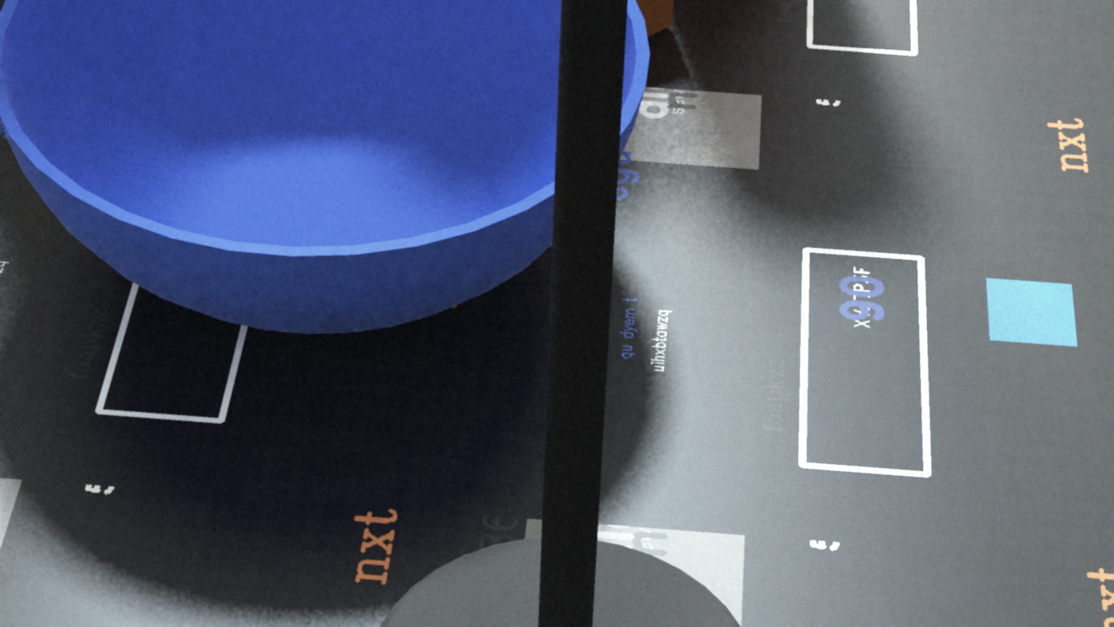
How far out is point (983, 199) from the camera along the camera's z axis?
682 millimetres

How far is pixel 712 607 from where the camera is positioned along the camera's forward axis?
56.8 cm

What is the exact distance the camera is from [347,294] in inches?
23.15

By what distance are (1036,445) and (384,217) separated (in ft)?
0.537

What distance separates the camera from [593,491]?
0.514 m

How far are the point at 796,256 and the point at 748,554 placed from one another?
0.327 ft

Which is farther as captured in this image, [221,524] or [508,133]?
[508,133]

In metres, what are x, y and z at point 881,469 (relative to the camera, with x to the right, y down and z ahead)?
(0.071, 0.034, 0.611)

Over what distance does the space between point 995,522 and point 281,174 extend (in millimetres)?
195

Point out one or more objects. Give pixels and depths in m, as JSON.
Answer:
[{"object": "bowl", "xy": [297, 146], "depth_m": 0.683}]

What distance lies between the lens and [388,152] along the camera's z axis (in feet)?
2.240

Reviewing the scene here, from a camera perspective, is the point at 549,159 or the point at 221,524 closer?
the point at 221,524

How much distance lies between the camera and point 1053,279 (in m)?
0.660

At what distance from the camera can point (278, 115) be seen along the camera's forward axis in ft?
2.265

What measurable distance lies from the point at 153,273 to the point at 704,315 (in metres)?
0.132

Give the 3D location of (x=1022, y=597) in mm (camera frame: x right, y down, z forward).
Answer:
(98, 60, 583)

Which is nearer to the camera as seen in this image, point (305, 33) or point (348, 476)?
point (348, 476)

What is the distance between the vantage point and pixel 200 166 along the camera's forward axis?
675 mm
